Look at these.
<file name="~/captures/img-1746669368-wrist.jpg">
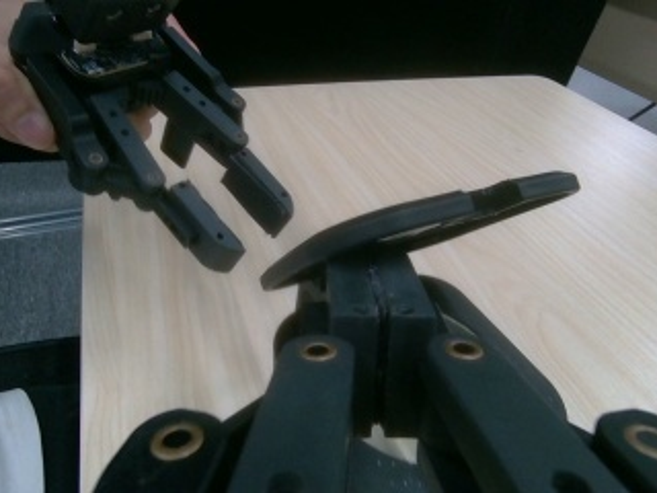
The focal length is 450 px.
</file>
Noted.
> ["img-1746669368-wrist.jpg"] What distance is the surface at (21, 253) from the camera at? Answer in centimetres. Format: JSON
{"answer_cm": 111.4}
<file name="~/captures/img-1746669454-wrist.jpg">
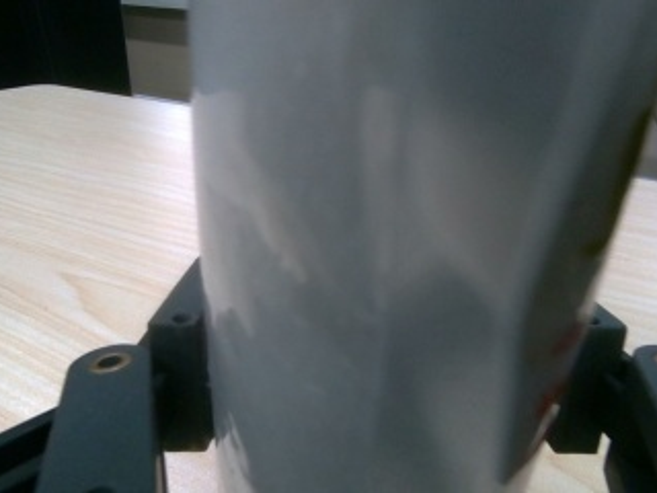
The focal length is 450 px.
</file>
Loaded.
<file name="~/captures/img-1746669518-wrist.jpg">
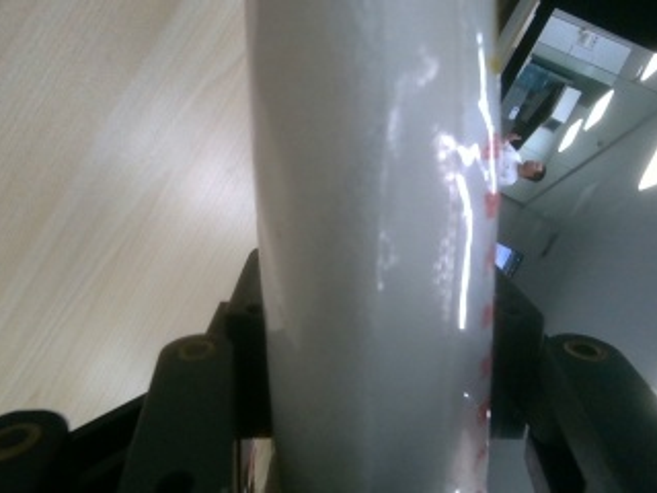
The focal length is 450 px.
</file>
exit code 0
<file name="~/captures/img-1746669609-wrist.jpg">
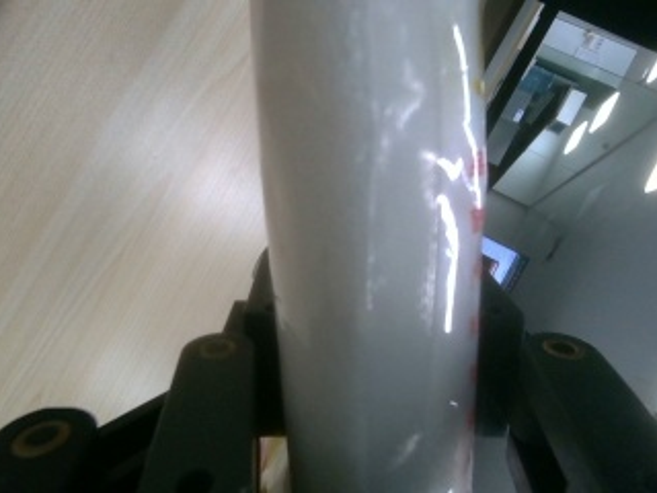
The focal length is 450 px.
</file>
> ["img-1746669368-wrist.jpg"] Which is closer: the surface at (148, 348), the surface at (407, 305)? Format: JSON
{"answer": "surface at (407, 305)"}
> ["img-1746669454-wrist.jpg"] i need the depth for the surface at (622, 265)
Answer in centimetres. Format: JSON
{"answer_cm": 28.1}
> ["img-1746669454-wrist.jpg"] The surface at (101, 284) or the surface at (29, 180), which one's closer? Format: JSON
{"answer": "surface at (101, 284)"}
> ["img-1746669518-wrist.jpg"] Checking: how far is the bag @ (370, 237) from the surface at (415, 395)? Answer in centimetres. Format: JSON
{"answer_cm": 2.4}
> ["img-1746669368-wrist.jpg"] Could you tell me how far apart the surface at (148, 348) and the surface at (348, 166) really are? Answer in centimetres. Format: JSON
{"answer_cm": 22.8}
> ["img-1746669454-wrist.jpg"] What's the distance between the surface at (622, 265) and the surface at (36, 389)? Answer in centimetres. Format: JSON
{"answer_cm": 31.9}
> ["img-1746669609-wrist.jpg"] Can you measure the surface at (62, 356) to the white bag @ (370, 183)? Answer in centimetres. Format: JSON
{"answer_cm": 25.5}
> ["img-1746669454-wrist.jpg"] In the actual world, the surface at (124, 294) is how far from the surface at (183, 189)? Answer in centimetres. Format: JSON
{"answer_cm": 13.3}
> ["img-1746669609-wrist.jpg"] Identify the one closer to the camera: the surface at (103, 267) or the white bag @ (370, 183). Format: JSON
{"answer": "white bag @ (370, 183)"}
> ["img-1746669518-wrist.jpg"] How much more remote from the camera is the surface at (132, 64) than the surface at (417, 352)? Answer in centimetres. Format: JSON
{"answer_cm": 14.2}
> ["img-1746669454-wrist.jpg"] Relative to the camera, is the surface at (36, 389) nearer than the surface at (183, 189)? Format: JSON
{"answer": true}
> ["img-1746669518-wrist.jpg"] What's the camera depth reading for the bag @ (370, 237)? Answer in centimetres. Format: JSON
{"answer_cm": 5.9}
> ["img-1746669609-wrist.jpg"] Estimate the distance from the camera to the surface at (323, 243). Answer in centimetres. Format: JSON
{"answer_cm": 6.3}
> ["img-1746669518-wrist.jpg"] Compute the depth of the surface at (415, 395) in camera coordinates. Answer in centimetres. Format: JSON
{"answer_cm": 6.4}
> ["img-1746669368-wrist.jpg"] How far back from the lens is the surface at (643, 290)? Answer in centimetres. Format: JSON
{"answer_cm": 30.7}
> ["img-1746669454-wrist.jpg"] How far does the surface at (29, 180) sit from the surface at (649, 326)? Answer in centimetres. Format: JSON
{"answer_cm": 41.4}
